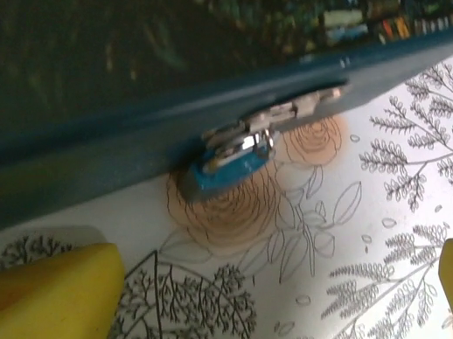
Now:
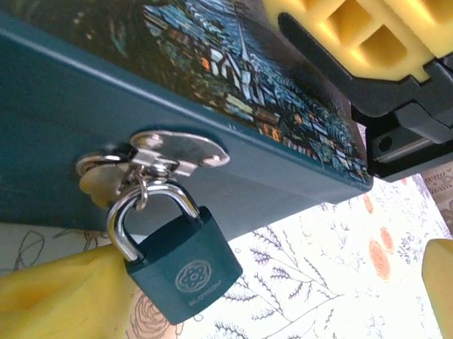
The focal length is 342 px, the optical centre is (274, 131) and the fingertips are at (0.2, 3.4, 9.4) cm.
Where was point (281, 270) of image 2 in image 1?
[442, 104]
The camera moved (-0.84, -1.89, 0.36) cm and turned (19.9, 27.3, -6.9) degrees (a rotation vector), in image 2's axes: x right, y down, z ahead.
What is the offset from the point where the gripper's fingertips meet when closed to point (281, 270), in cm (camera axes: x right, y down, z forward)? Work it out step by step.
In image 1: (442, 104)
Lens distortion: small
With the camera's turn undone = (442, 104) rotated by (-19.9, -27.3, 6.9) degrees = (264, 233)
Parallax in y = 233 - 270 = -37 px
Pixels from centre = 233 - 131 = 102 px
Depth = (focal length * move down - pixels from centre * move ahead) / parallax = (342 * (-1.89) - 102 * 0.36) / (-37) = (-646.38 - 36.72) / (-37) = -683.1 / (-37) = 18.5 cm
Right of the camera = (x - centre x) * depth / focal length = (281 - 274) * 18.5 / 342 = 0.4 cm
Down from the camera = (y - centre y) * depth / focal length = (270 - 131) * 18.5 / 342 = 7.5 cm
From the fingertips = (right, down, depth) - fingertips = (0.4, 7.5, 18.5) - (0.2, 3.4, 9.4) = (0.2, 4.1, 9.1) cm
Between the fingers? no
